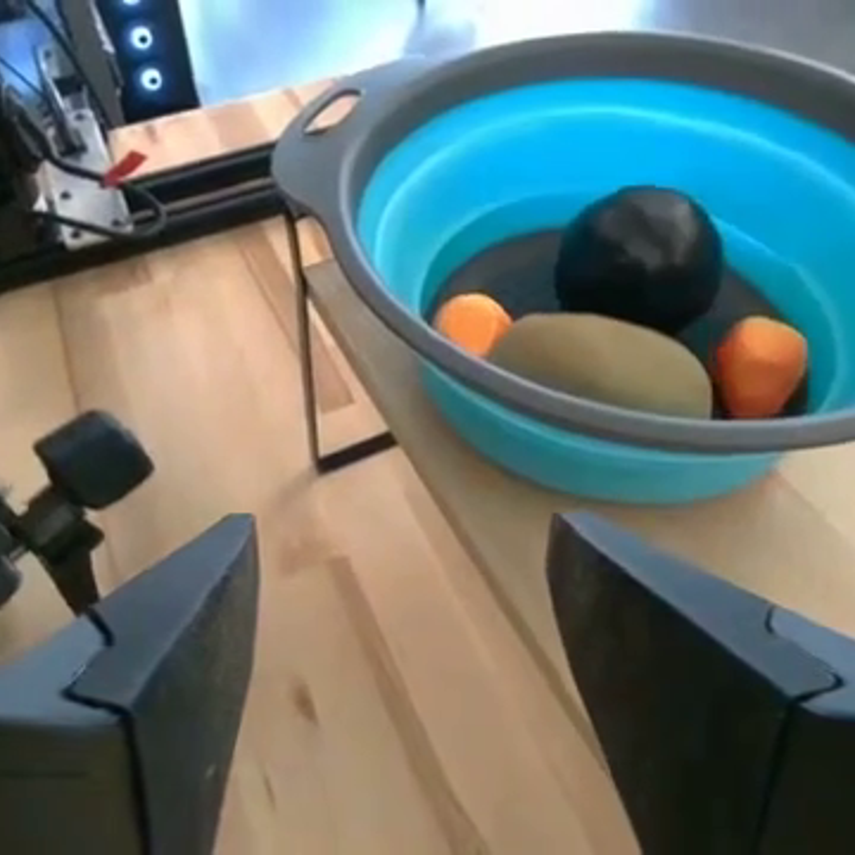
Suppose you drive the end effector forward by 240 millimeters. Would you still come up short of the handle located at column 312, row 150? (Y/N)
N
Is the handle located at column 312, row 150 right of the gripper or left of it?
left
How big is the sideways gap from the hand to the dark round fruit located at column 640, row 252, and which way? A rough figure will do.
right by 89 millimeters
How far above or below the gripper's pointing line is the dark round fruit located at column 640, row 252 in the wrist camera image? A rough figure will do.
up by 18 millimeters
Forward gap along the approach axis between gripper tips and the olive-green fruit located at column 606, row 359? A rough figure will do.
128 millimeters
